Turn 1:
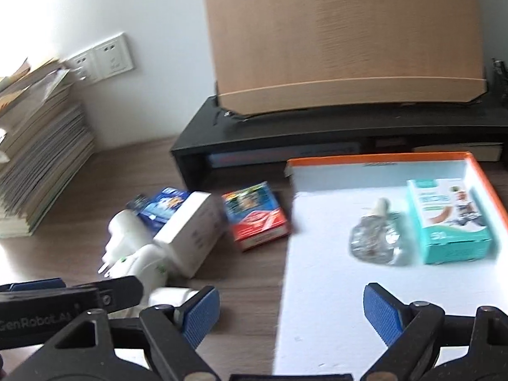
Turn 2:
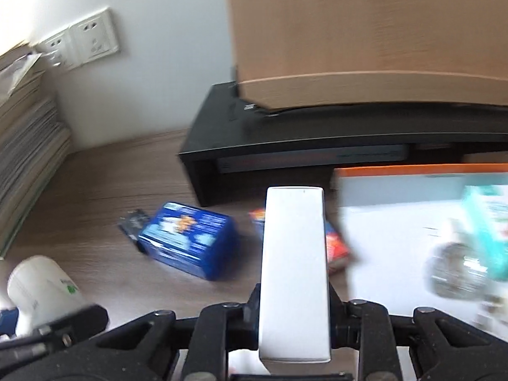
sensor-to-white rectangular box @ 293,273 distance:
10.6 centimeters
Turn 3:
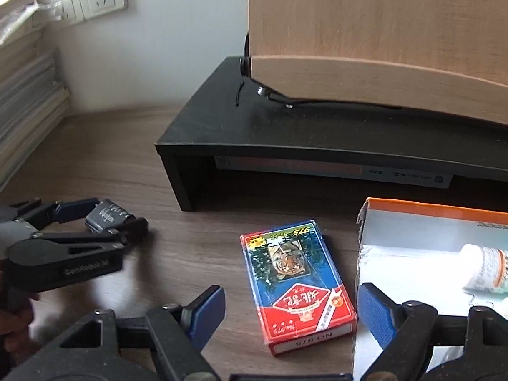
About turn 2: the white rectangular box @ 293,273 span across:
2.3 centimeters
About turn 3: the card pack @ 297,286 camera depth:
20.2 centimeters
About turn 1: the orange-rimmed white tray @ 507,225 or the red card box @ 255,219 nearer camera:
the orange-rimmed white tray
